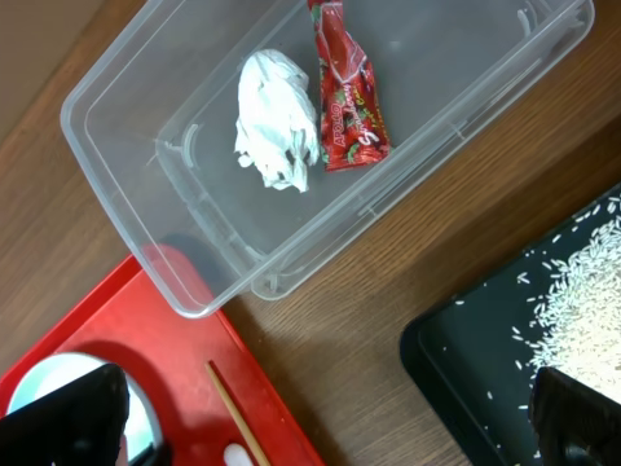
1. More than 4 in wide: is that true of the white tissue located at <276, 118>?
No.
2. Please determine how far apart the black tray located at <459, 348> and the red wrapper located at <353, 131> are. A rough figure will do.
7 in.
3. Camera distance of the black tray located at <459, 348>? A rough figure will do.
12 in.
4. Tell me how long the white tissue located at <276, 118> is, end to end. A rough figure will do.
4 in.
